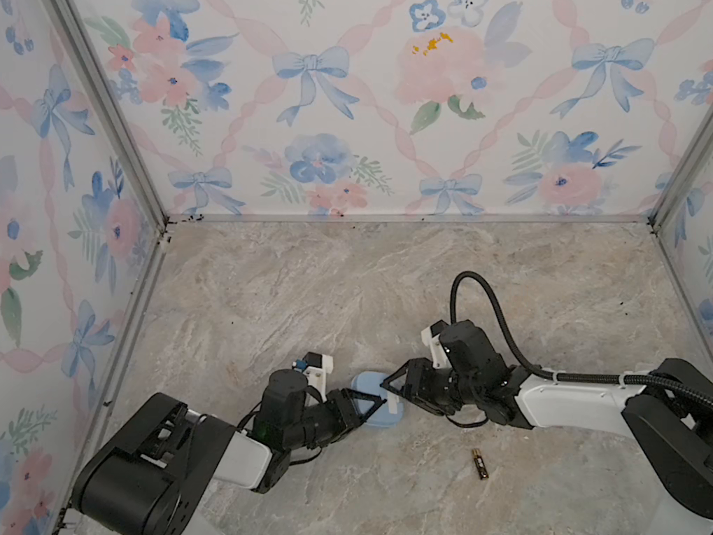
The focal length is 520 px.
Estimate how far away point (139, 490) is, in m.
0.46
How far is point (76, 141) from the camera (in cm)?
93.5
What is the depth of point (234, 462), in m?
0.60
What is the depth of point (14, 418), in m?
0.78
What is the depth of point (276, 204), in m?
1.24
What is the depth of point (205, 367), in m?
0.99
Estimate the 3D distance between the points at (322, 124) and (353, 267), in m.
0.31
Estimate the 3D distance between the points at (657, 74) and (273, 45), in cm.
72.8
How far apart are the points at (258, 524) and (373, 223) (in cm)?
68.1
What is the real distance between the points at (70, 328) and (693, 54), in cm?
122.9
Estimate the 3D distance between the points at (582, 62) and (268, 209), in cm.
74.0
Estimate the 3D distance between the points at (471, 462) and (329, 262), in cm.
51.7
